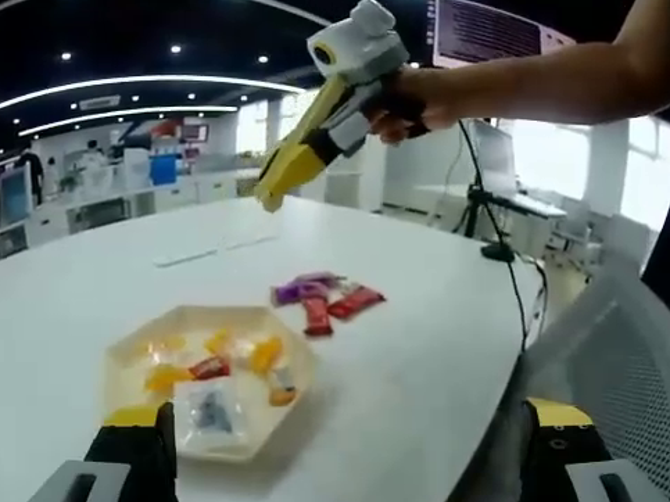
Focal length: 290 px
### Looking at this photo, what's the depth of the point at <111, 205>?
2.49 m

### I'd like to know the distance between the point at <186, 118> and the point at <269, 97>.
1.78 m

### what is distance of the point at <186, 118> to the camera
5.11 m

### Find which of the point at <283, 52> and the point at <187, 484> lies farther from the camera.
The point at <283, 52>

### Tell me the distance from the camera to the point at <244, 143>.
5.48 m

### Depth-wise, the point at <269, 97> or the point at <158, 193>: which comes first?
The point at <158, 193>

